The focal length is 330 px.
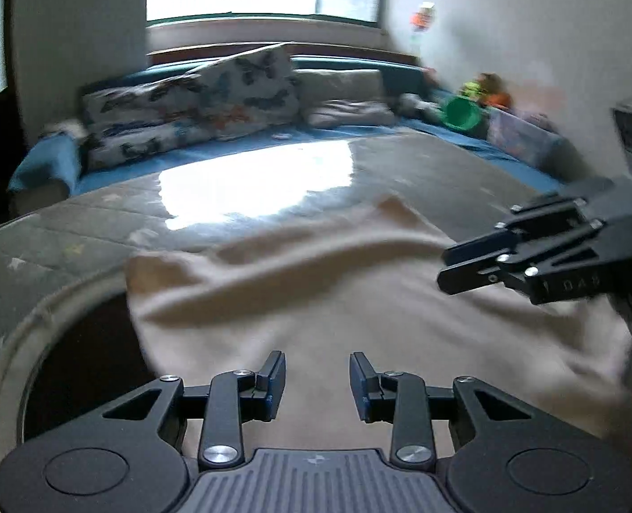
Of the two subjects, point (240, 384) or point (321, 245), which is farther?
point (321, 245)

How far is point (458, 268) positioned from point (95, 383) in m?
0.257

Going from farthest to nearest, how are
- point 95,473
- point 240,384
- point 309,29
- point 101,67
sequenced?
point 309,29
point 101,67
point 240,384
point 95,473

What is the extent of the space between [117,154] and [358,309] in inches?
55.25

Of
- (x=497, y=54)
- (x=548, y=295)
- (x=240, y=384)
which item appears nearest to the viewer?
(x=240, y=384)

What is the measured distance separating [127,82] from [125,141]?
1.377ft

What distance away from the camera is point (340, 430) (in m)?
0.167

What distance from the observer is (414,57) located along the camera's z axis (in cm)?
235.1

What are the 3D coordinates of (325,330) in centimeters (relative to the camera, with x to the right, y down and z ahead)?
(0.6, 5.1, 22.4)

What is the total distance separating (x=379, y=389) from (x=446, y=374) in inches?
4.50

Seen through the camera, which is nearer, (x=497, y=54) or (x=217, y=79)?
(x=217, y=79)

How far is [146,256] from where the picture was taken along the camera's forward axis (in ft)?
0.883

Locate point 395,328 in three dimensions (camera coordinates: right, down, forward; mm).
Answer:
(56, 50, 225)

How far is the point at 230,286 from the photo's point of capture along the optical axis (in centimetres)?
24.8

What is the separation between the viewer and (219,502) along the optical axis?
43mm

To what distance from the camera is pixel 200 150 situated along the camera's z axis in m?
1.344

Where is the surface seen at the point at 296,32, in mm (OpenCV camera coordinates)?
(-156, -1796, 2202)

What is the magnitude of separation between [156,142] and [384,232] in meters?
1.343

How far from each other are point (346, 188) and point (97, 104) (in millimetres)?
1512

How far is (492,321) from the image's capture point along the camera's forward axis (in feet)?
0.752

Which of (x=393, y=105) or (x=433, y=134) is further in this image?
(x=393, y=105)

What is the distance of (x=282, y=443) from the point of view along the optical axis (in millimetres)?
158

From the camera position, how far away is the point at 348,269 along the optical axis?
0.268m
